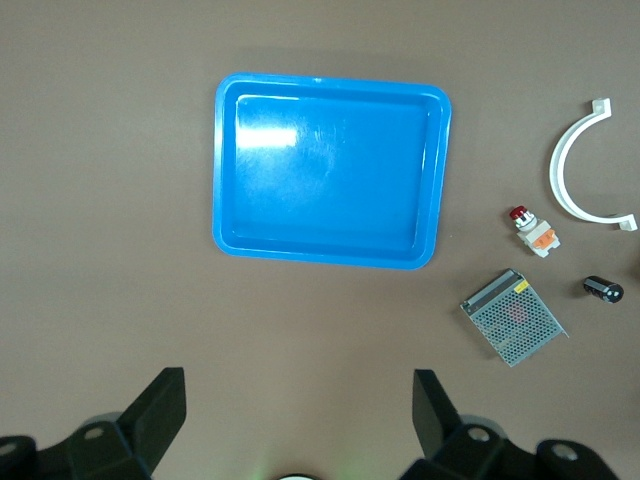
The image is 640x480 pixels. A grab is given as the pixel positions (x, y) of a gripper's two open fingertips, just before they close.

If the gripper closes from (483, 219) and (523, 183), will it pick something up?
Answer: No

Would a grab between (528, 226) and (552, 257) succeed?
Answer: No

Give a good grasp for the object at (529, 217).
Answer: [[514, 242], [544, 216]]

